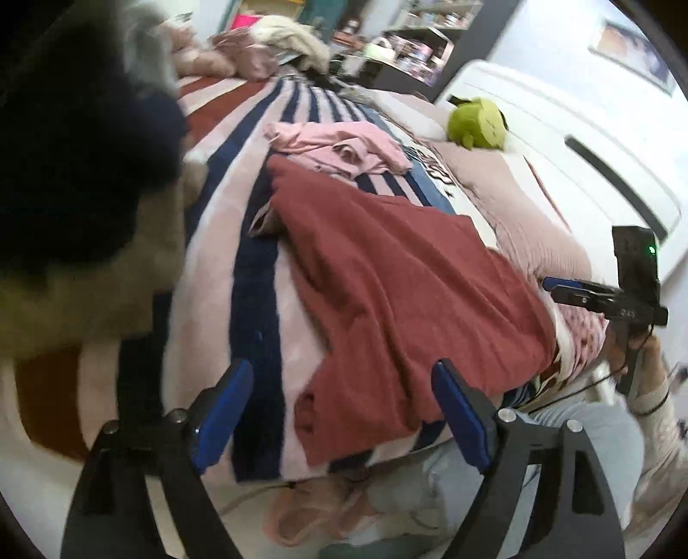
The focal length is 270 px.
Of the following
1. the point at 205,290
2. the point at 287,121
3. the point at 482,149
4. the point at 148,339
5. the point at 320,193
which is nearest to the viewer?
the point at 148,339

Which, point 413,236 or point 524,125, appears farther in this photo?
point 524,125

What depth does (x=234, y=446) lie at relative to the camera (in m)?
0.12

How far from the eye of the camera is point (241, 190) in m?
0.25

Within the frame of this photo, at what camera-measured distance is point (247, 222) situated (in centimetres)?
22.5

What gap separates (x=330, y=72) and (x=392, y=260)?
2.40 meters

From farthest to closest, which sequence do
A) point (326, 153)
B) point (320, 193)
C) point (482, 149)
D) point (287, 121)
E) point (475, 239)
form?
point (482, 149)
point (287, 121)
point (326, 153)
point (475, 239)
point (320, 193)

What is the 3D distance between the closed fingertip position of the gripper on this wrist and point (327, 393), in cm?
3.1

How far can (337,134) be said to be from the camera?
1.258 ft

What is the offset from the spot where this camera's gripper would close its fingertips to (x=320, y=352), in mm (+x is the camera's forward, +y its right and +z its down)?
(45, -14, 7)

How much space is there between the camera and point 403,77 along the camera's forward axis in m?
1.19

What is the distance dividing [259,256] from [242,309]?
0.179 feet

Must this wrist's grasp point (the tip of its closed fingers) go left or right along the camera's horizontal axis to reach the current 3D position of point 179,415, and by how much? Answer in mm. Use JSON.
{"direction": "left", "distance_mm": 51}

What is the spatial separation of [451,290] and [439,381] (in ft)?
0.47

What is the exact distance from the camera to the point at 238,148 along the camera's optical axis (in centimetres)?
31.7

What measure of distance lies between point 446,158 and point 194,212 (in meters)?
0.80

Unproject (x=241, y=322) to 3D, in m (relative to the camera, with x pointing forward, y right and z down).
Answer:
(0.161, -0.065, 0.021)

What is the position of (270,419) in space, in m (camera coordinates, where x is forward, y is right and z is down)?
(0.137, -0.042, 0.075)

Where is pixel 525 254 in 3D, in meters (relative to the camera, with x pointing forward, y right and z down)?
(0.405, 0.343, -0.067)

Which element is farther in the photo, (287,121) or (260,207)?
(287,121)

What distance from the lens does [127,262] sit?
93mm

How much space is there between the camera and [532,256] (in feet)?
1.31

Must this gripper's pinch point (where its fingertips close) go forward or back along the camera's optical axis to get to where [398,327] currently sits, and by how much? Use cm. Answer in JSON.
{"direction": "forward", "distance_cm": 4.5}

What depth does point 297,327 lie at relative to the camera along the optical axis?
0.18 meters

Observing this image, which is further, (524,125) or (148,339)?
(524,125)

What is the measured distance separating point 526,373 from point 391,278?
17.7 cm

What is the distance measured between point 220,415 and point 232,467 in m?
0.08
